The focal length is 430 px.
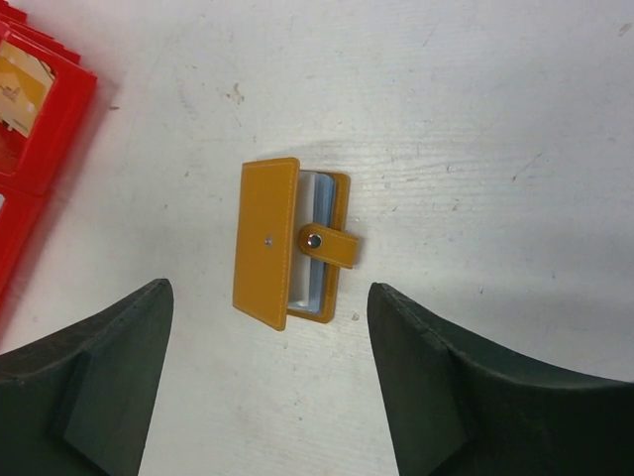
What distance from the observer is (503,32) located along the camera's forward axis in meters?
0.259

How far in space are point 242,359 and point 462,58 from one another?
25.8 centimetres

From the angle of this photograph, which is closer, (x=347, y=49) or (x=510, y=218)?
(x=510, y=218)

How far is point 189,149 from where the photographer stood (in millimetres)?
340

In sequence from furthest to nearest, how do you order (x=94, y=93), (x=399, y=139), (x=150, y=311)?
1. (x=94, y=93)
2. (x=399, y=139)
3. (x=150, y=311)

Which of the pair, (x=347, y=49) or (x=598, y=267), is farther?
(x=347, y=49)

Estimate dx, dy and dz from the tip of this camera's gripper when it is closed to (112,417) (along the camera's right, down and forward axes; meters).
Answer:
(-0.028, 0.022, -0.058)

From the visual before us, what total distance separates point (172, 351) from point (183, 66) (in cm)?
23.6

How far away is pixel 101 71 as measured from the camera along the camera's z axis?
0.369 metres

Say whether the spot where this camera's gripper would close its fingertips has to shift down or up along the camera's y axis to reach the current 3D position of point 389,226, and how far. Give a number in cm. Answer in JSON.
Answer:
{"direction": "up", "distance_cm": 2.5}

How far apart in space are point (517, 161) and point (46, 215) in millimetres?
413

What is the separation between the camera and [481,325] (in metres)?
0.271

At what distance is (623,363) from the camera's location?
0.812ft

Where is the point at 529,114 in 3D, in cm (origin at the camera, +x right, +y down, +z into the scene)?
(12.1, -7.1, 25.7)

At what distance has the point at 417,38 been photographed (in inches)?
10.86

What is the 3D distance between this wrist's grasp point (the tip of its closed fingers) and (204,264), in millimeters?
205

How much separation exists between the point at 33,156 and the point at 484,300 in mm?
370

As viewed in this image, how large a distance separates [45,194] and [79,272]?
0.257 ft

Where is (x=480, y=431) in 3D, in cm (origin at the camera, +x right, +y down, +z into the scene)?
(2.6, 3.1, 7.2)

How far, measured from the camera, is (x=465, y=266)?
273 mm

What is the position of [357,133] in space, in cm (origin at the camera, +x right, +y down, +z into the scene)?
(2.6, -7.0, 29.2)

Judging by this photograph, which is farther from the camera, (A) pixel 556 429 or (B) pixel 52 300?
(B) pixel 52 300

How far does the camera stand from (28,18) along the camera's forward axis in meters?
0.399

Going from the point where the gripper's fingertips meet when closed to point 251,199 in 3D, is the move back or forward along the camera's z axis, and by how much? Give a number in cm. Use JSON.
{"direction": "forward", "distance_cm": 14.0}

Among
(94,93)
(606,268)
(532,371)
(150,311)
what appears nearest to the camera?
(532,371)

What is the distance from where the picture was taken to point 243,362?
1.088 feet

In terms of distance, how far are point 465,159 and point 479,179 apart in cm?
1.5
